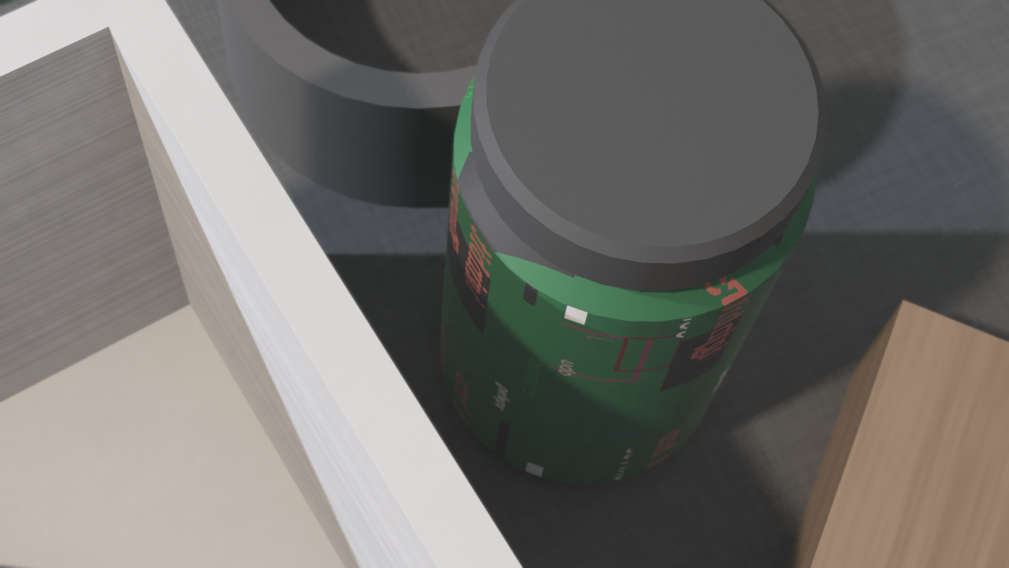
1. How far off is the spot at 377,184 from whoever took this picture?
A: 38 centimeters
B: 19 centimeters
A
2. How far from the spot at 318,316 is the spot at 612,114?
A: 9 centimeters
B: 6 centimeters
B
3. Distance from camera to the spot at 894,466: does it exceed 21 centimeters?
A: No
B: Yes
B
4. The spot at 612,114 is how far from the camera?
A: 12 centimeters
B: 27 centimeters
C: 58 centimeters
B
5. Need the closer of the spot at 222,274 and the spot at 318,316 to the camera.
A: the spot at 222,274
B: the spot at 318,316
B
6. Range to the spot at 722,549?
A: 20 centimeters
B: 36 centimeters
C: 66 centimeters
D: 11 centimeters
B
7. The spot at 160,255 is how far from the camera?
A: 34 centimeters
B: 22 centimeters
C: 85 centimeters
D: 54 centimeters
A
